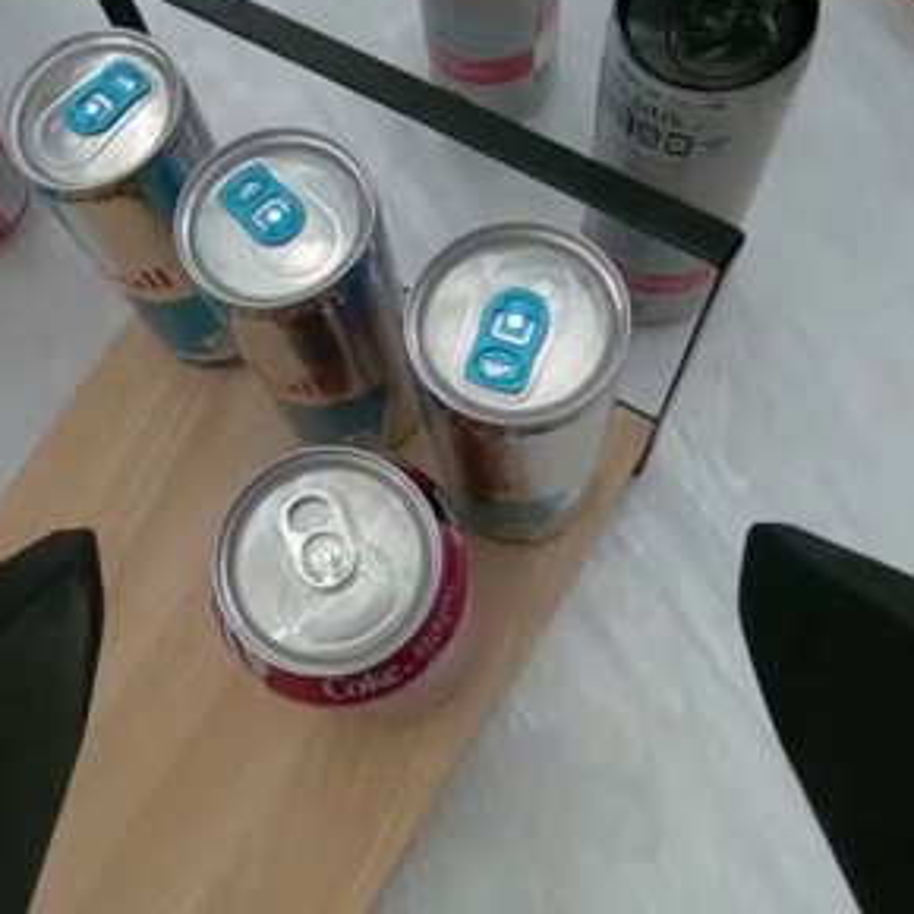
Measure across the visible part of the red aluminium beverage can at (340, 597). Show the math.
Actual span ≈ 6.0 cm
Opposite edges: (340, 449), (340, 707)
Span in pixels = 707 - 449 = 258 px
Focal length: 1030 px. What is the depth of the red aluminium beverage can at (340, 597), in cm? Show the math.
Distance = focal length × actual span / span in pixels = 1030 × 6.0 / 258 = 24.0 cm
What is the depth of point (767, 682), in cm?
10.5
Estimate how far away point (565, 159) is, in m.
0.249
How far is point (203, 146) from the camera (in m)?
0.289
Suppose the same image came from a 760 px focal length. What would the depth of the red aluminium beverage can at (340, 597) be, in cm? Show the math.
Distance = focal length × actual span / span in pixels = 760 × 6.0 / 258 = 17.7 cm
